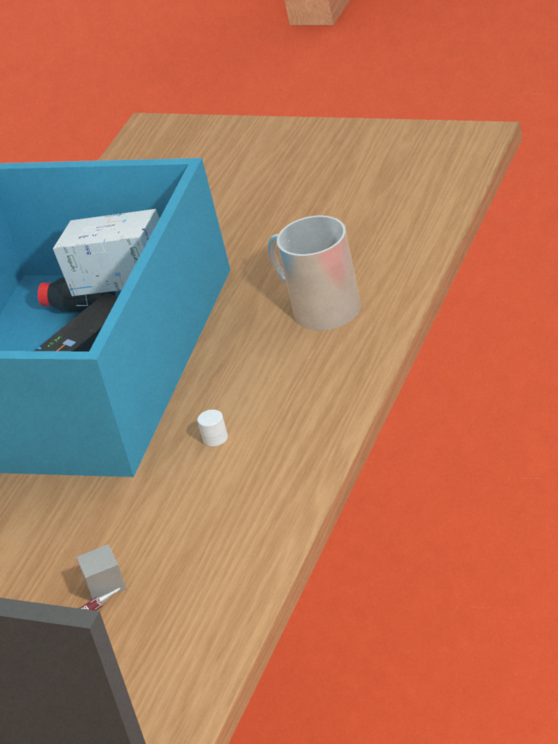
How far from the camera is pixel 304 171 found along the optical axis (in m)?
2.66

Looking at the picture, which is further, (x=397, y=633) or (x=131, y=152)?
(x=397, y=633)

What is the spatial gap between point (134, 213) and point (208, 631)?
63.6 cm

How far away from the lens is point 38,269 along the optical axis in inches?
101.22

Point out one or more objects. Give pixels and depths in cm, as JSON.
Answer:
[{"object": "cylinder", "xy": [212, 428], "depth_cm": 220.9}, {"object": "mug", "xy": [317, 272], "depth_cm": 231.0}]

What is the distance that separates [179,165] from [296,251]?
0.598 feet

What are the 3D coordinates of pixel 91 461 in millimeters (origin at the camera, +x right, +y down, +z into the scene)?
(-213, 101, 2211)

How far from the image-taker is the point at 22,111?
4559mm

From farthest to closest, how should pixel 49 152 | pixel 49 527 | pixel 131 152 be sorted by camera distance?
pixel 49 152 > pixel 131 152 > pixel 49 527

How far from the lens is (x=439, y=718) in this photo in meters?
2.83

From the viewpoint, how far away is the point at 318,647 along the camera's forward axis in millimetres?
2994

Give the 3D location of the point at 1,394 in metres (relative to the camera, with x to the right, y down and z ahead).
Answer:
(-0.311, 0.026, 2.182)

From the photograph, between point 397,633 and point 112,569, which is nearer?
point 112,569

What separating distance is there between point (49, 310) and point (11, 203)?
0.481 feet

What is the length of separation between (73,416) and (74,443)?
41 millimetres

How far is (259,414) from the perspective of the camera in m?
2.26

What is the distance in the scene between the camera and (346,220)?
254.4cm

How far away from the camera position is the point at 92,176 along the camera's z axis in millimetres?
2449
